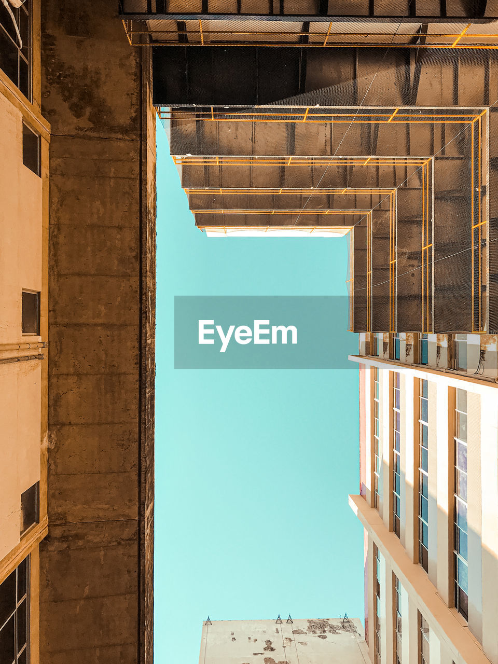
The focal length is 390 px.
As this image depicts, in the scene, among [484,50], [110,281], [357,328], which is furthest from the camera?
[357,328]

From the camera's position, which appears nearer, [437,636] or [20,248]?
[20,248]

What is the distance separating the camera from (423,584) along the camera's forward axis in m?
14.6

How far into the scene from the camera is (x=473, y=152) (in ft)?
45.3

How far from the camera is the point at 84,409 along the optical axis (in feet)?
30.3

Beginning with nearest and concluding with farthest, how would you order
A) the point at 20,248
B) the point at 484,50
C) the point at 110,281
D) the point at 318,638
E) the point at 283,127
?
the point at 20,248 < the point at 110,281 < the point at 484,50 < the point at 283,127 < the point at 318,638

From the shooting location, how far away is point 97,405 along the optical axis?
365 inches

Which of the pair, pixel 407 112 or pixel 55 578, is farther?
pixel 407 112

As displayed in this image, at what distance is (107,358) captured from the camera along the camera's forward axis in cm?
927

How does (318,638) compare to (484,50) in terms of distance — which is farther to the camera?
(318,638)

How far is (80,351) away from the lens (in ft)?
30.1

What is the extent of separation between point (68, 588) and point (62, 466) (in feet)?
9.73

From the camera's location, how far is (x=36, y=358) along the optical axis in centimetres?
847

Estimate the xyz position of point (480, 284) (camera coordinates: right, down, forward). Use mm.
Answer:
(8531, -1767, 14250)

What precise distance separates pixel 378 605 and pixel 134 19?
1043 inches

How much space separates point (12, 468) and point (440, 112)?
15.9 metres

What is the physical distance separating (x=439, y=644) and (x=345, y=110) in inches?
722

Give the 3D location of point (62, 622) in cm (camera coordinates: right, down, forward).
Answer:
(-447, 697, 928)

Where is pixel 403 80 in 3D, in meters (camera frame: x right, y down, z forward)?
(4.43, -7.23, 11.11)

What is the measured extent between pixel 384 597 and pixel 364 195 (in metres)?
20.3

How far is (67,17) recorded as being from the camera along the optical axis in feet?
29.0

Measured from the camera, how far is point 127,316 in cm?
930

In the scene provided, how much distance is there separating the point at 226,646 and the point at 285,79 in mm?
33382
